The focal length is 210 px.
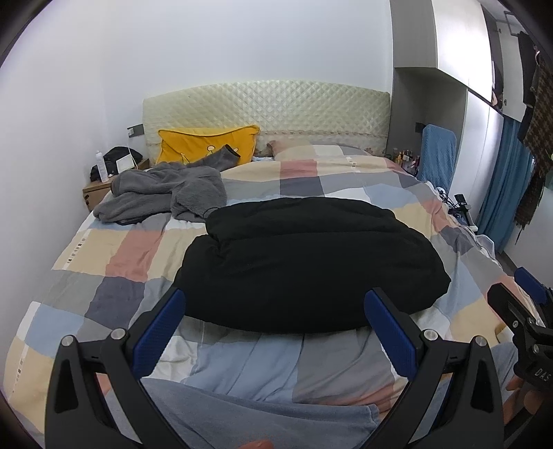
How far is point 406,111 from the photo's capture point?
120.5 centimetres

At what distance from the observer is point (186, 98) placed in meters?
1.077

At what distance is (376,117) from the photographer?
4.029 feet

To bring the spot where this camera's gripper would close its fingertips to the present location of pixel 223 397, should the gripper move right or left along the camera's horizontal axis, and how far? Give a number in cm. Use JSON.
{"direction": "left", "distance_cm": 7.0}

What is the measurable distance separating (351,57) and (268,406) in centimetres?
173.1

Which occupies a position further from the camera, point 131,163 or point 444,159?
point 131,163

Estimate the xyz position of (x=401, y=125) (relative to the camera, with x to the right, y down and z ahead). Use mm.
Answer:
(959, -771, 1266)

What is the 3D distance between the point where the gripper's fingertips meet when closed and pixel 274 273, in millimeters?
188

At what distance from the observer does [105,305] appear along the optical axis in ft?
1.217

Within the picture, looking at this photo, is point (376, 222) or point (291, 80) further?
point (291, 80)

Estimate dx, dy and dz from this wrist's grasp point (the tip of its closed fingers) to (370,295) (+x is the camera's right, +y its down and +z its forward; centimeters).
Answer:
(5.3, 0.2, -2.7)

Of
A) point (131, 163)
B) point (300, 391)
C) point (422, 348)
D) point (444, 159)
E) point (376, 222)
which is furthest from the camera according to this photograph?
point (131, 163)

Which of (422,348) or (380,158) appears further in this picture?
(380,158)

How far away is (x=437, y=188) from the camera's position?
1.073 meters

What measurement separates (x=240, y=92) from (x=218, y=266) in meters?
1.185

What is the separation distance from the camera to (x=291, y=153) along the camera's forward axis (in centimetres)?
110.8

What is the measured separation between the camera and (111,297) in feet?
1.295

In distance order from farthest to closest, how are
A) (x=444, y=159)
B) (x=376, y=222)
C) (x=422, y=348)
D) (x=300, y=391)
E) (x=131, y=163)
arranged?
(x=131, y=163) → (x=444, y=159) → (x=376, y=222) → (x=300, y=391) → (x=422, y=348)

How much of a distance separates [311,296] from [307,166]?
782 mm

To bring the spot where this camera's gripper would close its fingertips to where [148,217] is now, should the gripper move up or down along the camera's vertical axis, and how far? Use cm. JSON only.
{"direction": "up", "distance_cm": 7.1}

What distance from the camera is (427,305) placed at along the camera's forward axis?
0.316 metres

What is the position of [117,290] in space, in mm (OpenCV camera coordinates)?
(-400, 161, 414)

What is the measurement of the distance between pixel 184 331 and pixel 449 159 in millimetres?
1632

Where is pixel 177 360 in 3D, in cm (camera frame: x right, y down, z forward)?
(-17.6, 24.2, 29.9)

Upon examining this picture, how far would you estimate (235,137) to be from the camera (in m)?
1.128

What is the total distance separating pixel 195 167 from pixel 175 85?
723 millimetres

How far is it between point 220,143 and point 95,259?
90.3 cm
